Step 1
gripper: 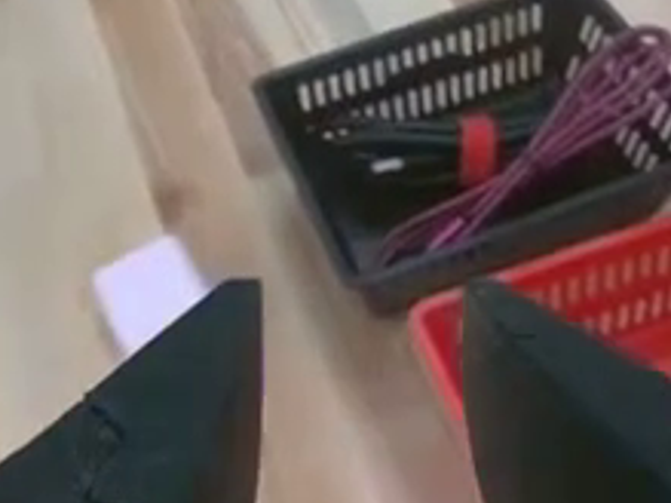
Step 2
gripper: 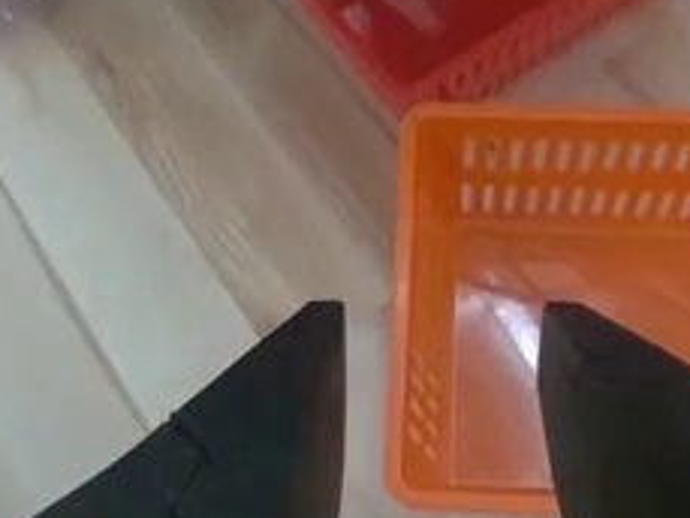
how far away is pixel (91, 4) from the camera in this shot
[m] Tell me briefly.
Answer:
Roughly 0.379 m from the viewpoint.
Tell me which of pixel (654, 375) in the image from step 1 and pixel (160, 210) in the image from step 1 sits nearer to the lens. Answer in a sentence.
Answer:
Pixel (654, 375) in the image from step 1 is the nearer one.
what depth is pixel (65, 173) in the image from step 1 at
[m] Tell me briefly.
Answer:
Close to 0.465 m.
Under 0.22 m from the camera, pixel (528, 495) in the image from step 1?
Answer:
yes
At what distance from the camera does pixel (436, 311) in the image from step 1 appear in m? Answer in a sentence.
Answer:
The depth is 0.344 m.
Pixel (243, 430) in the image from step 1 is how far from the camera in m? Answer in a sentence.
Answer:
The camera is 0.086 m from pixel (243, 430) in the image from step 1.
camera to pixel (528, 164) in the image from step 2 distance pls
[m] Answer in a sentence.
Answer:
Its depth is about 0.299 m.
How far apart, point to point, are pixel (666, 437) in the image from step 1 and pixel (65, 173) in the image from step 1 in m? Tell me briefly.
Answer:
0.424 m
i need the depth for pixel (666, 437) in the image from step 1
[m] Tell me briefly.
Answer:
Approximately 0.073 m.
